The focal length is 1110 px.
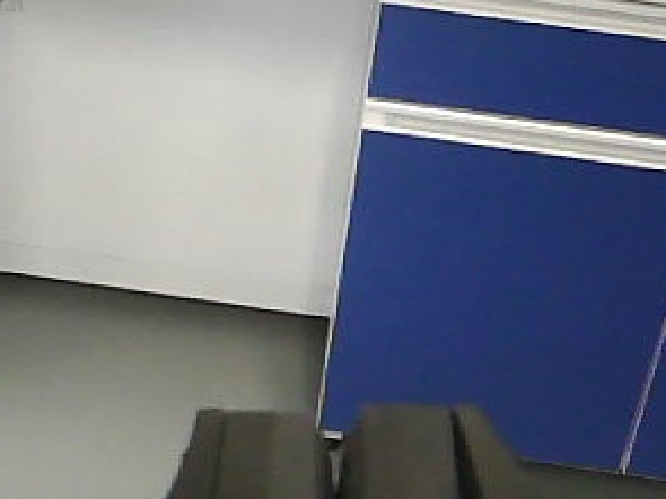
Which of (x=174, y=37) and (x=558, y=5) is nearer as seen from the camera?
(x=558, y=5)

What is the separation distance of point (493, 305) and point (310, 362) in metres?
0.458

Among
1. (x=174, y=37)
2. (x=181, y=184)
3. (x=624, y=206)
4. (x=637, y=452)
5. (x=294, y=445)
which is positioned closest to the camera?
(x=294, y=445)

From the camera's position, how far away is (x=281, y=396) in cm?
164.9

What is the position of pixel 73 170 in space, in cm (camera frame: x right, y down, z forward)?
(-39.5, -12.1, 169.6)

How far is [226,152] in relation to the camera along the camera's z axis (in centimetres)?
166.1

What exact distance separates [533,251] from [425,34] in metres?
0.291

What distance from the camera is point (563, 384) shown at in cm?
137.9

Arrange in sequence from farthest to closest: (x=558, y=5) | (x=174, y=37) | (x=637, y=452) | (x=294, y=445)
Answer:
(x=174, y=37), (x=637, y=452), (x=558, y=5), (x=294, y=445)

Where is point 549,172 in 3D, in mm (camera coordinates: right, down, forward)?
(243, -86, 1246)

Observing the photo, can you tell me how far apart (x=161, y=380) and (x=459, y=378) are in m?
0.475

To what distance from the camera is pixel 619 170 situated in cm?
123.8

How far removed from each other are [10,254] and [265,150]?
17.95 inches

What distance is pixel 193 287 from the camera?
1779 mm

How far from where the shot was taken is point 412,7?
1169 millimetres

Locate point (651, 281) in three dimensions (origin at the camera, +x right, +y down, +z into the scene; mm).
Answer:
(369, 36, 1302)

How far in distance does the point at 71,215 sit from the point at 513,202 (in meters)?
0.770

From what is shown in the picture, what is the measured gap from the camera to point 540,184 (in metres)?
1.254

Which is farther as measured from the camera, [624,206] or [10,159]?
[10,159]

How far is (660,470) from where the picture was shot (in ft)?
4.659

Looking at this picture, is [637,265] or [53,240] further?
[53,240]

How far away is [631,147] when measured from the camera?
1226 mm

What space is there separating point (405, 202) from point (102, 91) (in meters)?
0.574
